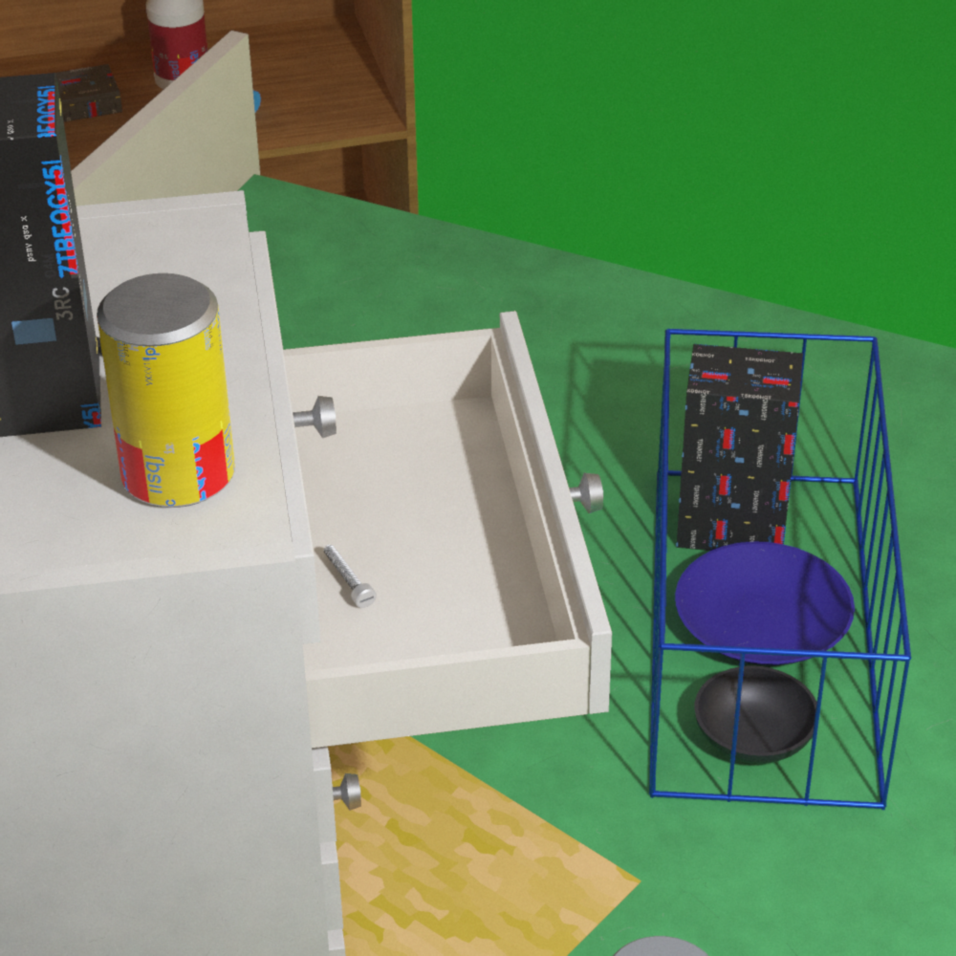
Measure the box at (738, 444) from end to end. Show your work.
Real span ≈ 17.6 cm
Edge pixels: (730, 544), (747, 348)
Span in the image = √((747 − 730)² + (544 − 348)²) = 197 px
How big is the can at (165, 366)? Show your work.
Real span ≈ 13.4 cm
Edge pixels: (152, 273), (185, 506)
Span in the image = √((185 − 152)² + (506 − 273)²) = 235 px
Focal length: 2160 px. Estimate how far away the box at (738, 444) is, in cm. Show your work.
Depth = focal length × real span / span in the image = 2160 × 17.6 / 197 = 193.0 cm
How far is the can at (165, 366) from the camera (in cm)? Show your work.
Depth = focal length × real span / span in the image = 2160 × 13.4 / 235 = 123.2 cm
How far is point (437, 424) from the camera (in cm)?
156.9
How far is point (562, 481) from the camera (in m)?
1.413
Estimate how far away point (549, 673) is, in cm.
132.1
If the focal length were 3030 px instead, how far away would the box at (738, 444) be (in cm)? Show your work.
Depth = focal length × real span / span in the image = 3030 × 17.6 / 197 = 270.7 cm
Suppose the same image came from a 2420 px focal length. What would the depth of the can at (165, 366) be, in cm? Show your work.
Depth = focal length × real span / span in the image = 2420 × 13.4 / 235 = 138.0 cm
